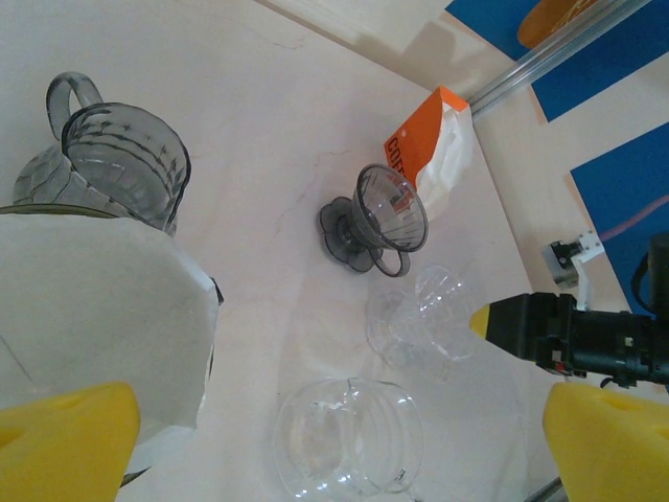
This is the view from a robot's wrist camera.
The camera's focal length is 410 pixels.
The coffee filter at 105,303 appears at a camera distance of 17 centimeters.
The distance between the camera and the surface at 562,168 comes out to 79 centimeters.
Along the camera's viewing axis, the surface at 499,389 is 58 centimeters out.
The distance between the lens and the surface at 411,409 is 46 centimeters.
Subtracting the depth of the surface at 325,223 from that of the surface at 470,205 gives 27 centimeters.
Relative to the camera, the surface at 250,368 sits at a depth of 36 centimeters.
